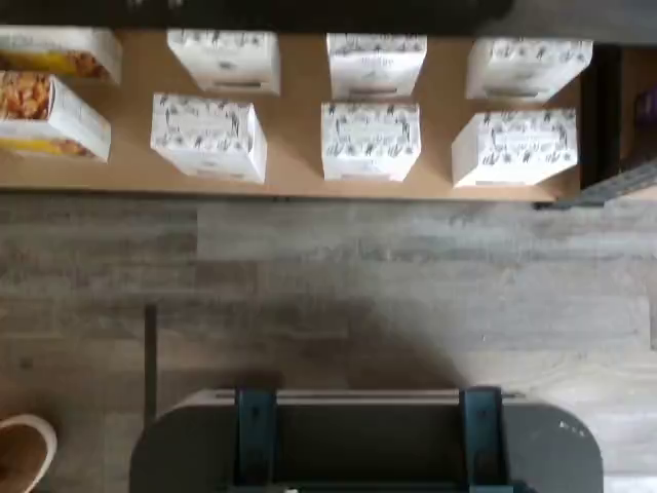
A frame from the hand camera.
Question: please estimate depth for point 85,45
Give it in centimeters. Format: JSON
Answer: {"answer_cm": 82.3}

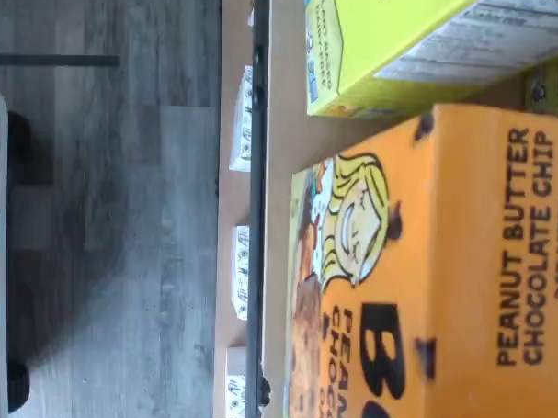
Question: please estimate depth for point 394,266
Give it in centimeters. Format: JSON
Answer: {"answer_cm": 12.1}

